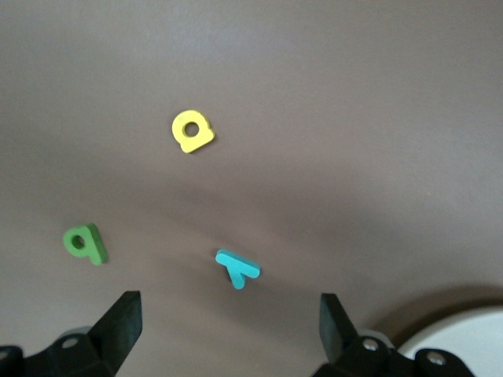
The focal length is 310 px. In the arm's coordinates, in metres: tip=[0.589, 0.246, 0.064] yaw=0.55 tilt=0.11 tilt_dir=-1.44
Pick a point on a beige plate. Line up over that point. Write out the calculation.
Beige plate: at (464, 345)
Spot straight below the gripper: (242, 247)
Error right in the picture ≈ 0.173 m
Error up in the picture ≈ -0.081 m
Picture right, in the arm's axes = (cos(yaw), sin(yaw)) = (cos(0.55), sin(0.55)) = (0.853, 0.523)
Picture up, in the arm's axes = (-sin(yaw), cos(yaw)) = (-0.523, 0.853)
Move = error right * picture right + error up * picture up = 0.173 * (0.853, 0.523) + (-0.081) * (-0.523, 0.853) = (0.190, 0.021) m
Target = tip + move = (0.589, 0.246) + (0.190, 0.021) = (0.779, 0.267) m
Length of the move = sqrt(0.190^2 + 0.021^2) = 0.191 m
Lined up before moving (within 0.02 m)? 0.191 >= 0.02, so no
